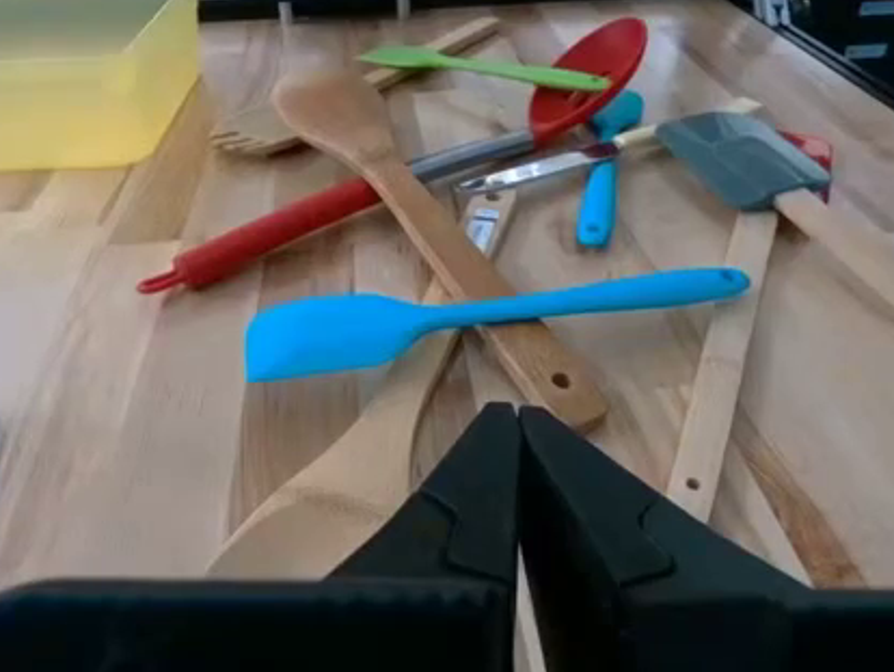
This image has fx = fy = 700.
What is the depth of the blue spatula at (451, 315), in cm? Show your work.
Actual size ≈ 20.4 cm
Edges: (247, 345), (745, 274)
Size in the image = √((745 − 247)² + (345 − 274)²) = 503 px
Distance from the camera = focal length × actual size ÷ size in the image = 700 × 20.4 ÷ 503 = 28.4 cm
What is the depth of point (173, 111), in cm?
47.3
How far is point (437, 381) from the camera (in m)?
0.274
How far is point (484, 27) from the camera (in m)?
0.588
